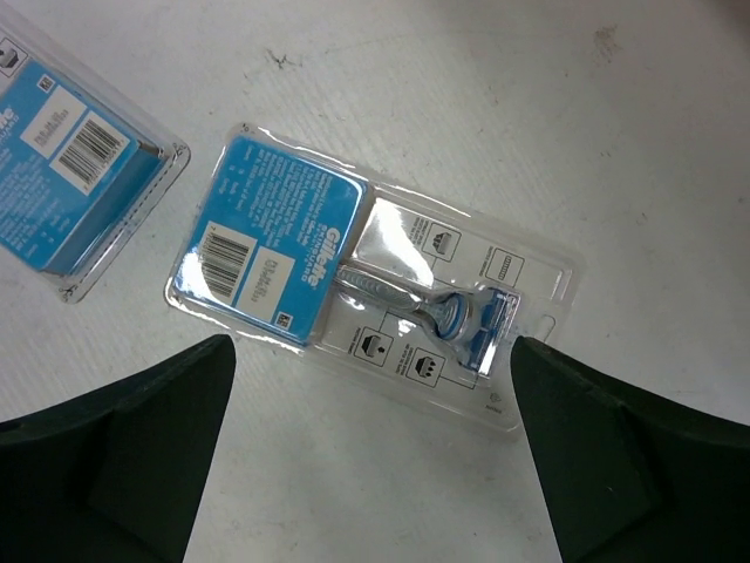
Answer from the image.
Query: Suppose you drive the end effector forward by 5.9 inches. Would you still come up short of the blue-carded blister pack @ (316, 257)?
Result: No.
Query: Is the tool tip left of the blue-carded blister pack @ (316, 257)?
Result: No.
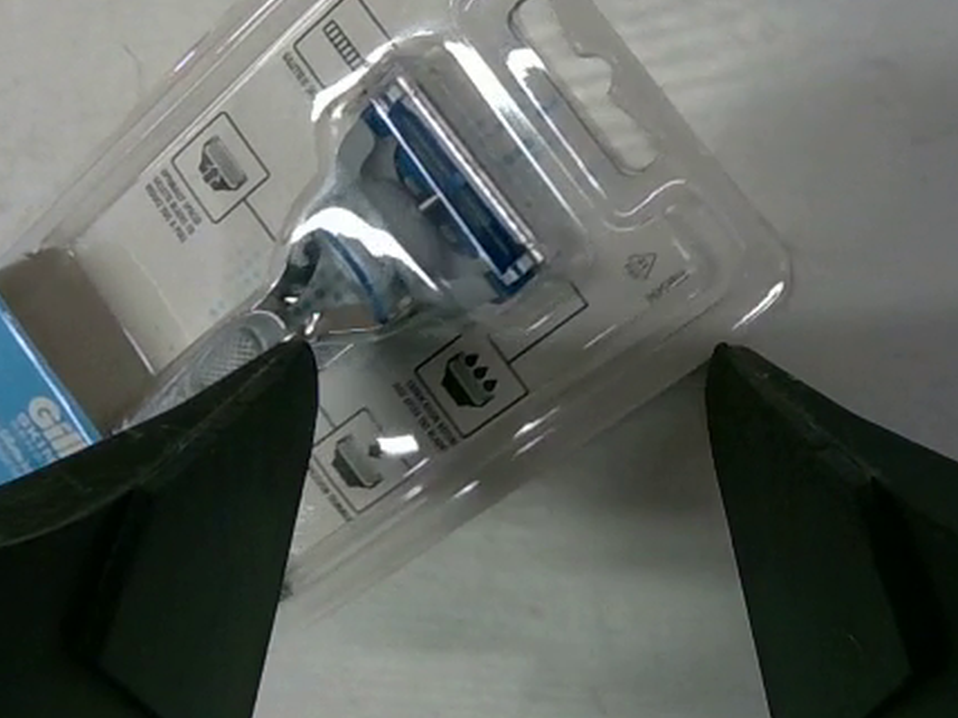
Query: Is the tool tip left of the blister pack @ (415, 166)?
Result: No.
